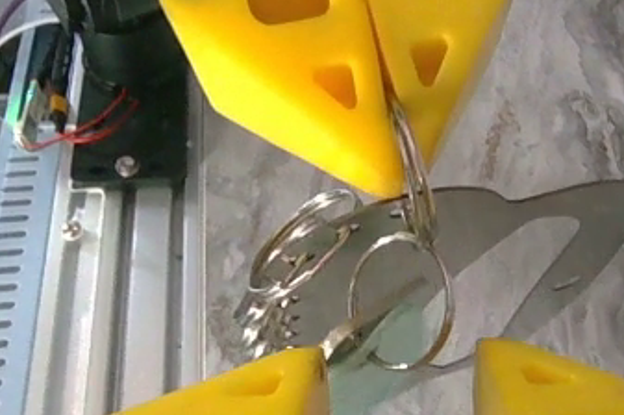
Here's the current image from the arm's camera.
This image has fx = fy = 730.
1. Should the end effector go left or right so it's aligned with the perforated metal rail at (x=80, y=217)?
left
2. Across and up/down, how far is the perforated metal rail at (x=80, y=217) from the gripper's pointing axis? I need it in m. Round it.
left: 0.19; down: 0.18
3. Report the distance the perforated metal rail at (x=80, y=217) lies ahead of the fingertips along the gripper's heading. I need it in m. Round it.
0.30
